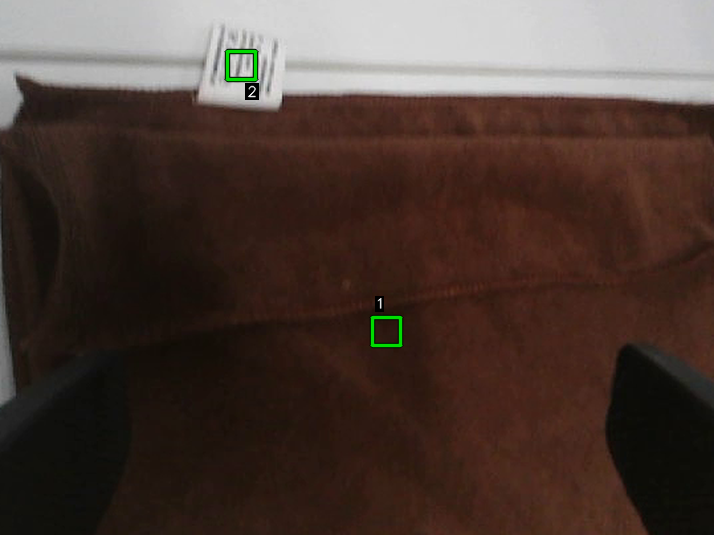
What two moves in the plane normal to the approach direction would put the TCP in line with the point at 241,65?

Approximately 4.1cm to the left and 4.3cm up.

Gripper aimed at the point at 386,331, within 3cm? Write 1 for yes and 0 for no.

0

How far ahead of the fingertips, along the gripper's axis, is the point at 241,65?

12.2cm or so.

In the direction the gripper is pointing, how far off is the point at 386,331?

The point at 386,331 is 8.9cm ahead.

